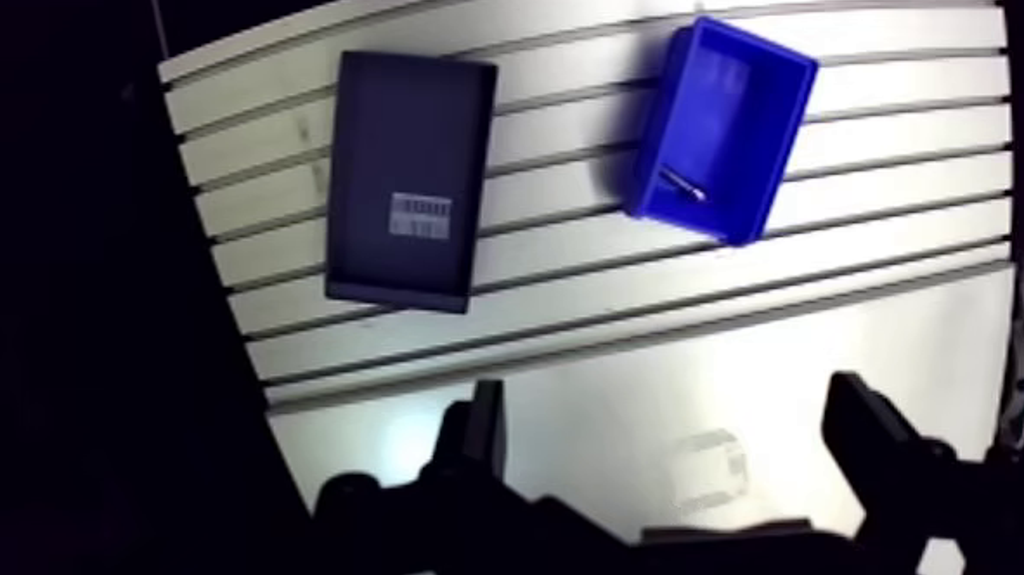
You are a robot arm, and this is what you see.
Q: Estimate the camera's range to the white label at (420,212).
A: approx. 54.7cm
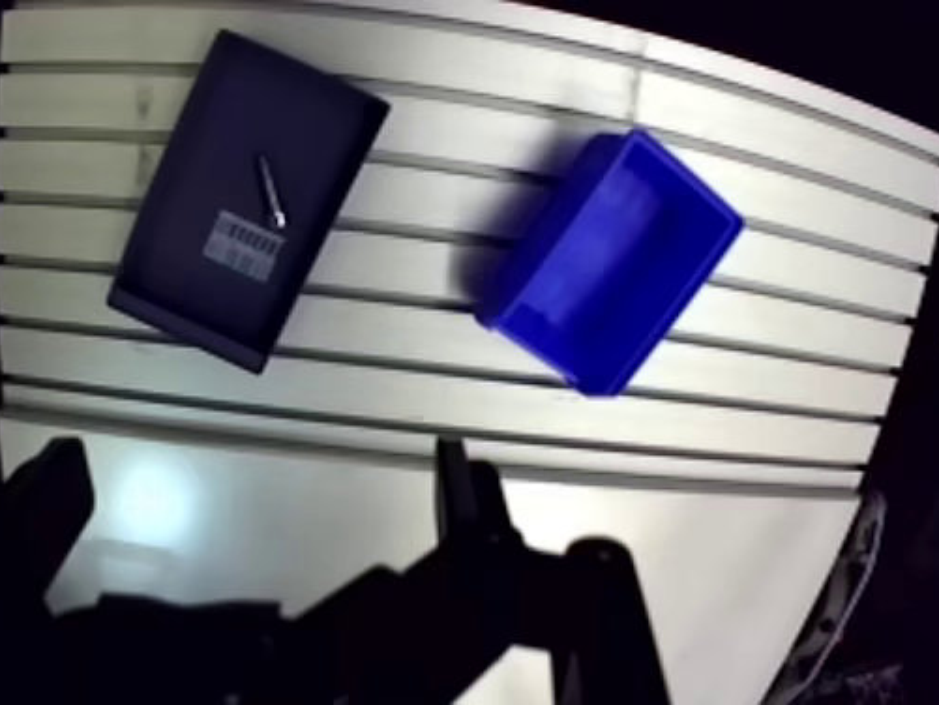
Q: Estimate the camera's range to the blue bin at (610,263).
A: approx. 51.2cm
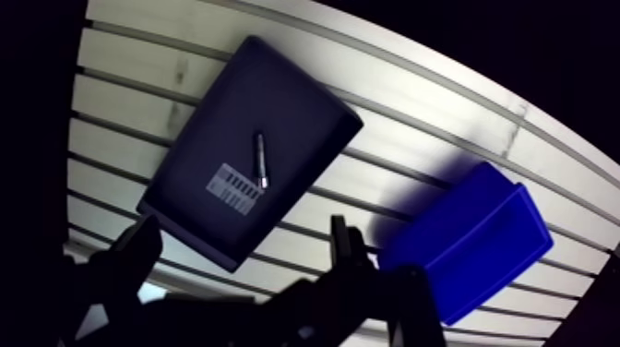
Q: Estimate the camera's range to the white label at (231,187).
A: approx. 35.1cm
